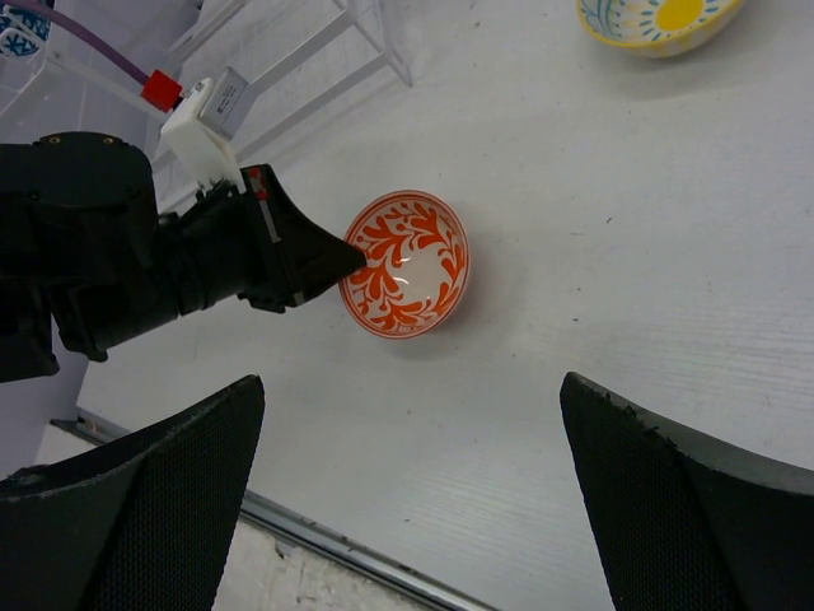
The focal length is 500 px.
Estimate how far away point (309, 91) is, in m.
0.596
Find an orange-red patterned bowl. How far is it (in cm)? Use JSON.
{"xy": [411, 236], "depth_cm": 40.7}
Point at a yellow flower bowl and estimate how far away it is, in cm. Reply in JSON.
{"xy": [651, 28], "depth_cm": 37.1}
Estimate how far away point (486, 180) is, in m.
0.428
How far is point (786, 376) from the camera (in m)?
0.281
